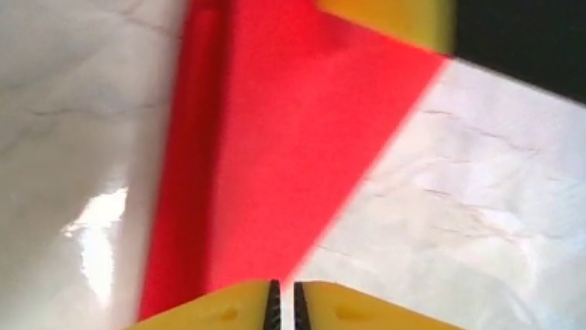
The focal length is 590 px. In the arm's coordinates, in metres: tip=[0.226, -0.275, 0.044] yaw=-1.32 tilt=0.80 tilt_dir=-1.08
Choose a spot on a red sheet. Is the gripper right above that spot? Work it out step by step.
Red sheet: at (293, 95)
Spot straight below the gripper: (173, 239)
Error right in the picture ≈ 0.029 m
Error up in the picture ≈ 0.022 m
Picture right, in the arm's axes = (cos(yaw), sin(yaw)) = (cos(-1.32), sin(-1.32)) = (0.248, -0.969)
Picture up, in the arm's axes = (-sin(yaw), cos(yaw)) = (0.969, 0.248)
Move = error right × picture right + error up × picture up = 0.029 × (0.248, -0.969) + 0.022 × (0.969, 0.248) = (0.029, -0.023) m
Goal = tip + move = (0.226, -0.275) + (0.029, -0.023) = (0.255, -0.298) m
Distance to move = √(0.029² + (-0.023)²) = 0.037 m
Lined up (within 0.02 m)? 0.037 ≥ 0.02, so no
